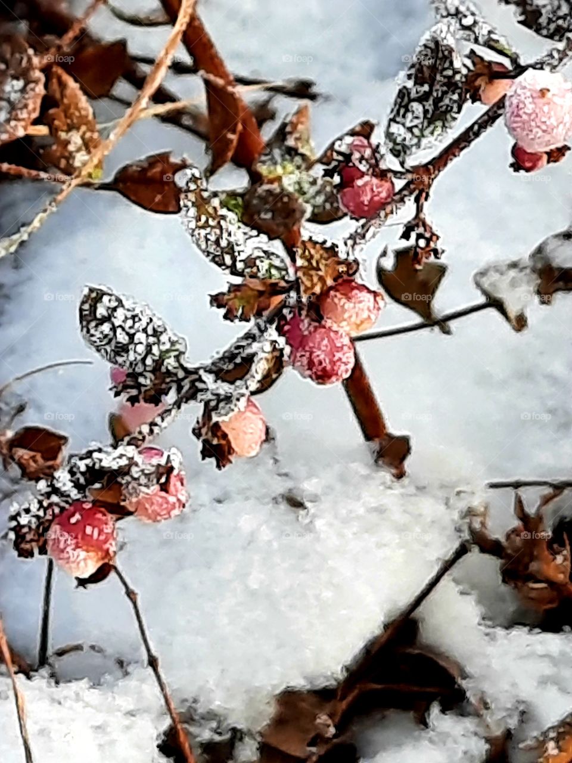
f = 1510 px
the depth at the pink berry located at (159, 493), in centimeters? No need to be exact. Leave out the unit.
19
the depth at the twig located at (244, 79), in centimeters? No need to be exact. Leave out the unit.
22
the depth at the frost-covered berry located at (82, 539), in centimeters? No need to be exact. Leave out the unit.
19
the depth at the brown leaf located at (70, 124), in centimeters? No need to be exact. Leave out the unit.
21
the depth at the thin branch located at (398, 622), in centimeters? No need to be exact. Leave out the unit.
22
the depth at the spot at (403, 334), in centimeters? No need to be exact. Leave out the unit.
22
